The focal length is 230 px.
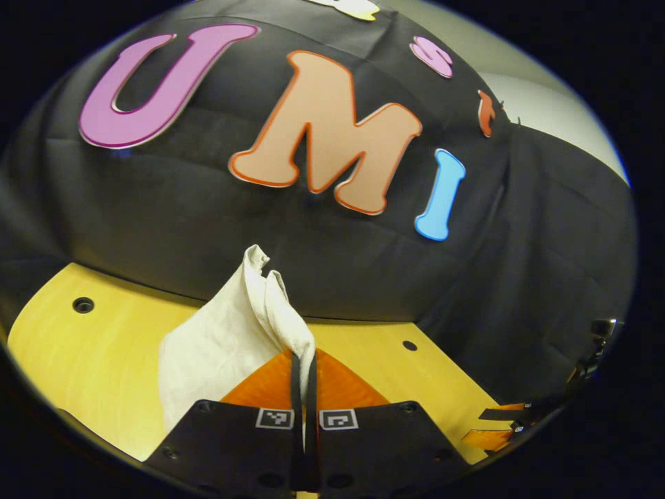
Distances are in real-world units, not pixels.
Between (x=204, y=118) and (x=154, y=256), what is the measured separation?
0.29m

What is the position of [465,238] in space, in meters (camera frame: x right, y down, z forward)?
(0.369, -0.037, 0.532)

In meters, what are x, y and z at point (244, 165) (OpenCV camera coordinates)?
(-0.126, -0.142, 0.286)

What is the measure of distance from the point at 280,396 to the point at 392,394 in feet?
1.30

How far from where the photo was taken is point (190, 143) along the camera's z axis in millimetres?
238

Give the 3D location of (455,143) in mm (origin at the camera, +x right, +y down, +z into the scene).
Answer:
(279, -263, 384)

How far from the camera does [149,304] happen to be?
1.084ft

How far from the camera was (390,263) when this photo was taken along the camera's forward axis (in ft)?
1.53

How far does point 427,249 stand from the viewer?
491 millimetres

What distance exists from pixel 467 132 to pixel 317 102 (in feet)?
1.18

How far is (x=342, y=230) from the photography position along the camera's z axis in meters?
0.40

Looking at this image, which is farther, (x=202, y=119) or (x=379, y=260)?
(x=379, y=260)

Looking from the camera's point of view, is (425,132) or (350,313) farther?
(350,313)

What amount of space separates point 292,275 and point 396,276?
239mm

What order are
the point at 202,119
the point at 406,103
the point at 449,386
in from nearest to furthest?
the point at 202,119
the point at 406,103
the point at 449,386

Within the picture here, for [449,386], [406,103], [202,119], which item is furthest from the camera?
[449,386]

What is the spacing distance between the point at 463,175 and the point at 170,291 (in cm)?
71.3

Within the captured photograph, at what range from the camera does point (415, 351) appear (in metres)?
0.52

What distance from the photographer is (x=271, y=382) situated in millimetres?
89

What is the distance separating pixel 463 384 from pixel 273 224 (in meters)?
0.65

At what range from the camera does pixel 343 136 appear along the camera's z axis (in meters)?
0.31

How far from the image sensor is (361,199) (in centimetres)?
37.5

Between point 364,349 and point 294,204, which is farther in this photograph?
point 364,349
